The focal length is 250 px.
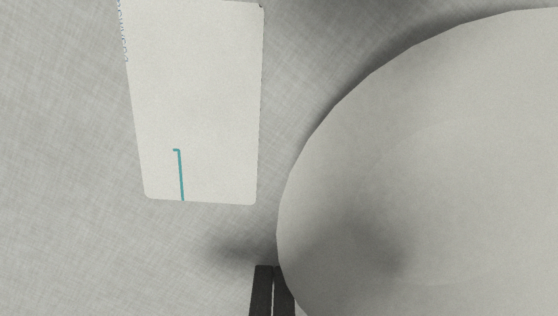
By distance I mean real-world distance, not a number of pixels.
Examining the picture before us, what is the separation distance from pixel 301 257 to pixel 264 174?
0.135 feet

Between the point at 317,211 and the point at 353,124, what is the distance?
0.041 metres

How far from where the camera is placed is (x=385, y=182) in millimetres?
114

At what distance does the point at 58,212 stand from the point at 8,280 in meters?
0.065

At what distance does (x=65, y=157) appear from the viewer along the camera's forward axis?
115mm

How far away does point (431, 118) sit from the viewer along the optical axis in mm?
101

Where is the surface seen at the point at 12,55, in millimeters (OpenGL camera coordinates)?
(-106, 41, -99)

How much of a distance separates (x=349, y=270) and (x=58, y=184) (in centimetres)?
14.9

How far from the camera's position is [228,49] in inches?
3.82

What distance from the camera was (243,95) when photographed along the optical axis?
0.103m

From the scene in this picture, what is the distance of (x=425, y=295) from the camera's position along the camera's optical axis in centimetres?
13.7

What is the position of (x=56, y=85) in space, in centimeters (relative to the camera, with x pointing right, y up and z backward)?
(-9.2, 3.0, -10.4)

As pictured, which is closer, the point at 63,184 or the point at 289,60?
the point at 289,60

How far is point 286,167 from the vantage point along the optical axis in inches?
4.58

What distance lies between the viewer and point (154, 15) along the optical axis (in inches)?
3.66
